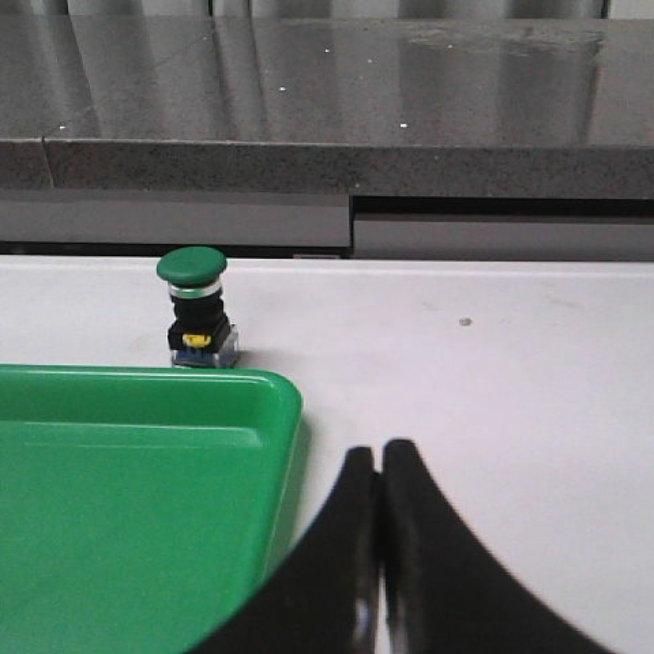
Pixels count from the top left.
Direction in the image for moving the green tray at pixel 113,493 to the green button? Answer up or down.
Up

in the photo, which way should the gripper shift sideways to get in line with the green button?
Left

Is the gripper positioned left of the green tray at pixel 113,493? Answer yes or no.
No

